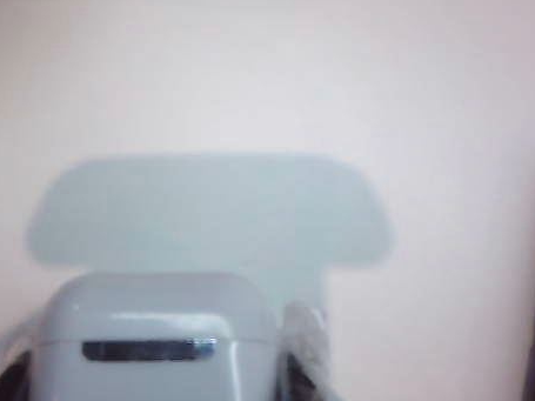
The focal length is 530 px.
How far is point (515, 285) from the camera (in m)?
0.12
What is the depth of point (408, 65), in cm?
14.1
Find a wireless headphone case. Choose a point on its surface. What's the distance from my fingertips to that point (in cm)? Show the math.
Where the fingertips would meet: pixel (157, 362), depth: about 9.6 cm
Wireless headphone case: pixel (158, 359), depth: about 9.1 cm
Ahead = object depth - fingertip depth = 9.1 - 9.6 = -0.5 cm
Right of the fingertips: about 0.1 cm
Down from the fingertips: about -0.3 cm
Total distance = sqrt(ahead^2 + right^2 + down^2) = sqrt((-0.5)^2 + 0.1^2 + (-0.3)^2) = 0.6 cm
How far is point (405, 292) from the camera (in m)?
0.12
